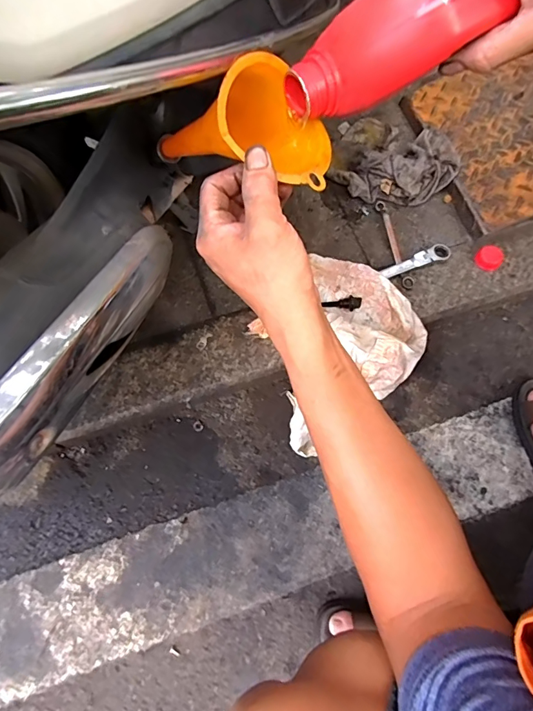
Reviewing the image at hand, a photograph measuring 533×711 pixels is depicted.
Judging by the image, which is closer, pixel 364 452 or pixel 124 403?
pixel 364 452

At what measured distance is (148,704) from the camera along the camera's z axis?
0.558m

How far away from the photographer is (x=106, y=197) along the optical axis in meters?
0.427

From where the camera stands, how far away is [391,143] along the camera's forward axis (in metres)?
0.843

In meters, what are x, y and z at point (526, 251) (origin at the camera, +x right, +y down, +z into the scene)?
(0.484, -0.192, 0.776)

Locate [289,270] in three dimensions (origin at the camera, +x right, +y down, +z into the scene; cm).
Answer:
(1.6, -5.8, 28.4)

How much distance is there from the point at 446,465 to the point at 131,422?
20.50 inches

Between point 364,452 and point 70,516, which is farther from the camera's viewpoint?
point 70,516

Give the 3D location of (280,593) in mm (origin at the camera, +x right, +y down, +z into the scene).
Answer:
(20, 347, 609)

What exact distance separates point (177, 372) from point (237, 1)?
487 millimetres

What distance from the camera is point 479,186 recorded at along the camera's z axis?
0.776 m

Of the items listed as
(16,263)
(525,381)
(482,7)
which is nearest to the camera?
(482,7)

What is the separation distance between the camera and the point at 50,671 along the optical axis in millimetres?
567

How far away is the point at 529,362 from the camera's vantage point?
2.446ft

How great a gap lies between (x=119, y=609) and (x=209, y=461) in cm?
23.8

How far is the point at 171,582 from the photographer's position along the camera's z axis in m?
0.610

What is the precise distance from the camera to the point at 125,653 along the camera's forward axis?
57.5cm

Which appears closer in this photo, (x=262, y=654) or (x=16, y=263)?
(x=16, y=263)

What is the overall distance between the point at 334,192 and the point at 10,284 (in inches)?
24.36

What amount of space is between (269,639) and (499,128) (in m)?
0.964

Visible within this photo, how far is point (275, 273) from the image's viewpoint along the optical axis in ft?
0.931

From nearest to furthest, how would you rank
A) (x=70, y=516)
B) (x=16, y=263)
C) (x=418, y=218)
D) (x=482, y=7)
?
(x=482, y=7) < (x=16, y=263) < (x=70, y=516) < (x=418, y=218)

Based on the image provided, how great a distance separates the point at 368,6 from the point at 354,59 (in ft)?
0.096
